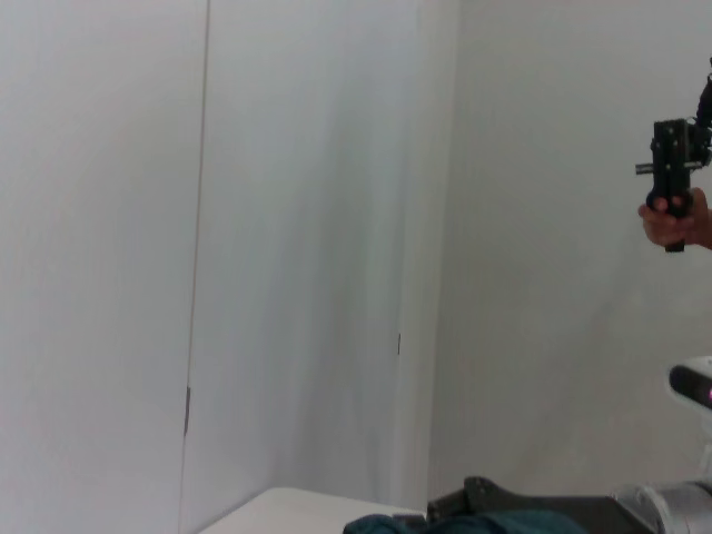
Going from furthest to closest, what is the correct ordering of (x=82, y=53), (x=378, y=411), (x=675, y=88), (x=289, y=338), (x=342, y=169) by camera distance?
(x=675, y=88)
(x=378, y=411)
(x=342, y=169)
(x=289, y=338)
(x=82, y=53)

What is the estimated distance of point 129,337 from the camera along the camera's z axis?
1.817 ft

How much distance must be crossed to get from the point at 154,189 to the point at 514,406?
4.339 feet

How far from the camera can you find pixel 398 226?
131.4 cm

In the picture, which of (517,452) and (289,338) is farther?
(517,452)

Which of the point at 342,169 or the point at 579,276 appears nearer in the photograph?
the point at 342,169

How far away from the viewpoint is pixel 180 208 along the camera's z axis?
1.996 ft

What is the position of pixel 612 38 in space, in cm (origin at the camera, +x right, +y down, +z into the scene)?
(62.6, -55.1, 162.4)

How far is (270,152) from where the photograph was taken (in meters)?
0.770

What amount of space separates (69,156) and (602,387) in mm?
1436

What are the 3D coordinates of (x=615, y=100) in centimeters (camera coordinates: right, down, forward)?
(63.2, -40.3, 162.0)

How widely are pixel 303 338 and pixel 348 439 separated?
289mm

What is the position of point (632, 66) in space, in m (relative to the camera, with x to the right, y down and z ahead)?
(0.666, -0.480, 1.608)

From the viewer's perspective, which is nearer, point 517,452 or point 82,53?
point 82,53

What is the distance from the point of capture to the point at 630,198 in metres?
1.605

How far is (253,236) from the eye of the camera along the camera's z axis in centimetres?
74.2

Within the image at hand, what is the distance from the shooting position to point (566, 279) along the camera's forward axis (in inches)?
65.00

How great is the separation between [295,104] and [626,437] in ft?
3.966

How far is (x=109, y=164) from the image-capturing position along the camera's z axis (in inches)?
20.35

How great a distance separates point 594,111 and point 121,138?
137.4 centimetres

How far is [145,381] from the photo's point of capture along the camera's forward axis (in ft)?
1.895

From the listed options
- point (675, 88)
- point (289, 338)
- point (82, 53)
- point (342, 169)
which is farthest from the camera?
point (675, 88)

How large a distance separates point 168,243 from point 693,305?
1.348 meters
